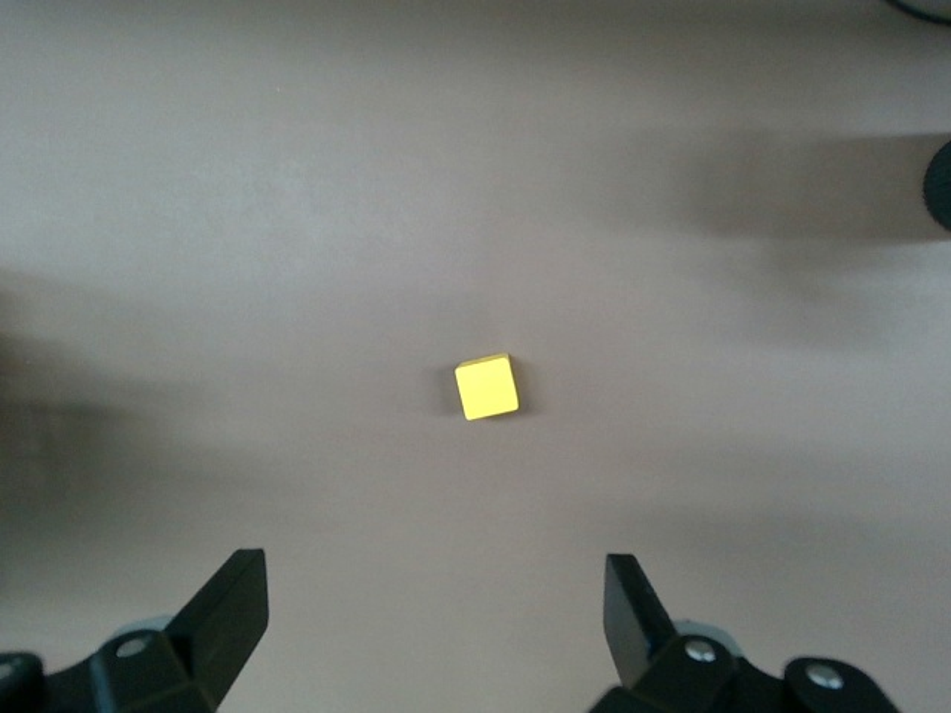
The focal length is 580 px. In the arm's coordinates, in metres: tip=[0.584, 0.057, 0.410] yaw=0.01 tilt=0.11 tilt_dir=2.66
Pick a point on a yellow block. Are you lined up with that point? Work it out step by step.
Yellow block: pixel (486, 382)
Spot straight below the gripper: (501, 397)
Offset right in the image ≈ -0.013 m
Offset up in the image ≈ 0.014 m
Image right, in the arm's axes = (cos(yaw), sin(yaw)) = (cos(0.01), sin(0.01)) = (1.000, 0.010)
Image up, in the arm's axes = (-sin(yaw), cos(yaw)) = (-0.010, 1.000)
Move = offset right · image right + offset up · image up = -0.013 · (1.000, 0.010) + 0.014 · (-0.010, 1.000) = (-0.013, 0.014) m
Goal = tip + move = (0.584, 0.057) + (-0.013, 0.014) = (0.571, 0.071) m
Length of the move = √((-0.013)² + 0.014²) = 0.019 m
Lined up (within 0.02 m)? 0.019 < 0.02, so yes
